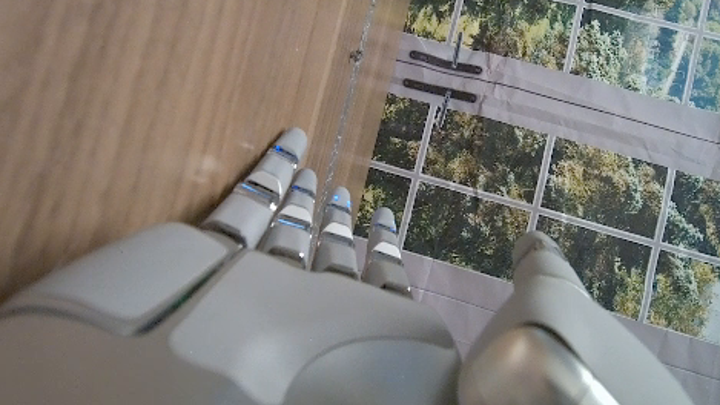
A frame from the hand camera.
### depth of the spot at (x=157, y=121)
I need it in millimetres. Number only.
102

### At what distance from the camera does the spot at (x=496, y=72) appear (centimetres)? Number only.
54.0

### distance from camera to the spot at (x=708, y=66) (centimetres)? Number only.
49.5

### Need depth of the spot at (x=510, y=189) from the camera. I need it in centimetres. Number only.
53.2

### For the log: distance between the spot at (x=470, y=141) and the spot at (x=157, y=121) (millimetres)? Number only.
509

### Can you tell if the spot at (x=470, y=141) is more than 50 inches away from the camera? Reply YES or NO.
NO

